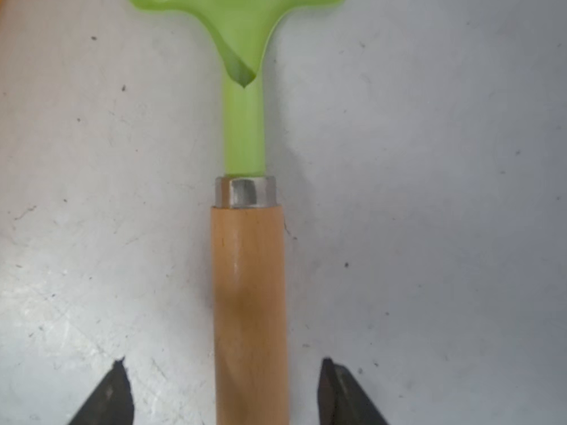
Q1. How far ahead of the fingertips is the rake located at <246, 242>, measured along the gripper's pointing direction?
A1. The rake located at <246, 242> is 2.7 centimetres ahead.

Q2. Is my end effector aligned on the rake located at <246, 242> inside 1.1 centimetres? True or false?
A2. false

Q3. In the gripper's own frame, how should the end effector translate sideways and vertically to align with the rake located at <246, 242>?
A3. Shift 0.4 centimetres right and 2.1 centimetres up.

